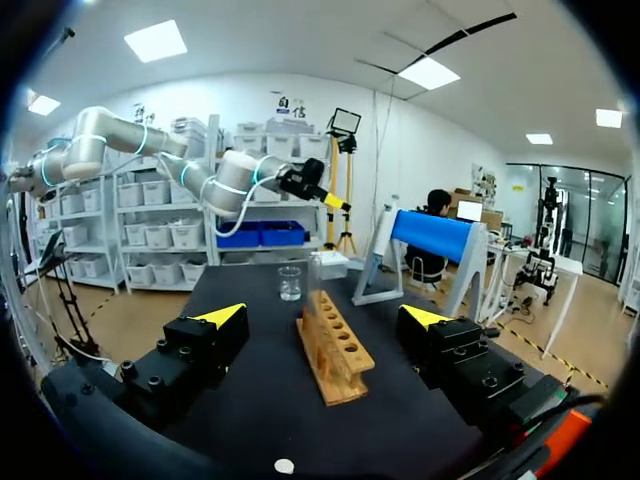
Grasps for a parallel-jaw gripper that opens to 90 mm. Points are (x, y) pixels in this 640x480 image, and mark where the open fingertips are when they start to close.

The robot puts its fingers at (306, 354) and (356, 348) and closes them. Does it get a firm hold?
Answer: No

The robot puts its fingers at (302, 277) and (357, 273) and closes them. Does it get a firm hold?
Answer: Yes

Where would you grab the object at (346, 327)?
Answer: [[301, 274], [325, 272]]

